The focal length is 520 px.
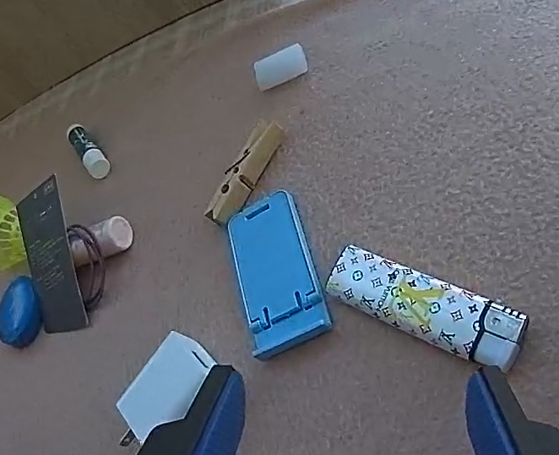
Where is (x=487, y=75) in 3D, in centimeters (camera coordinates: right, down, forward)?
(9.7, -7.3, 22.6)

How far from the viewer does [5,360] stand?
0.333m

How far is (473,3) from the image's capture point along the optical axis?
0.821 ft

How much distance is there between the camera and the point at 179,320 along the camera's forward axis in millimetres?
259

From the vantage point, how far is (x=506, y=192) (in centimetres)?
19.7

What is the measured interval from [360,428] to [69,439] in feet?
0.588

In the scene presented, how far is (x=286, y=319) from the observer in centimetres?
22.4

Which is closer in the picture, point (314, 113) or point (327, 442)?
point (327, 442)

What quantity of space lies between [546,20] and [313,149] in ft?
0.449

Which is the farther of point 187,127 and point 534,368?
point 187,127

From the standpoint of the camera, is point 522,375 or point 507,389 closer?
point 507,389

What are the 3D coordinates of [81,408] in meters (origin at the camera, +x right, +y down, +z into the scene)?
(-0.116, 0.102, 0.272)

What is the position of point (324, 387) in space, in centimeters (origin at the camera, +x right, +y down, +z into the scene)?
(1.7, 6.5, 20.3)

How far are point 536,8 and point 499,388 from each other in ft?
0.703

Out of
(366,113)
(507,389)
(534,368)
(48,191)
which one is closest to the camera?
(507,389)

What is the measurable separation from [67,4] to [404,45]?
12.14 inches

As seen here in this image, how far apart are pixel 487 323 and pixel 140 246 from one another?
0.203 meters

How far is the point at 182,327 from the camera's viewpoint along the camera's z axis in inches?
10.08

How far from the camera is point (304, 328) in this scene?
213mm

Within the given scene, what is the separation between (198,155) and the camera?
307 mm

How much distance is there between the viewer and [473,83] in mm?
229

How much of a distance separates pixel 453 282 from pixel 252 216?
0.347ft

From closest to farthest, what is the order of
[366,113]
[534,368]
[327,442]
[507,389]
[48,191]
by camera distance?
[507,389], [534,368], [327,442], [366,113], [48,191]
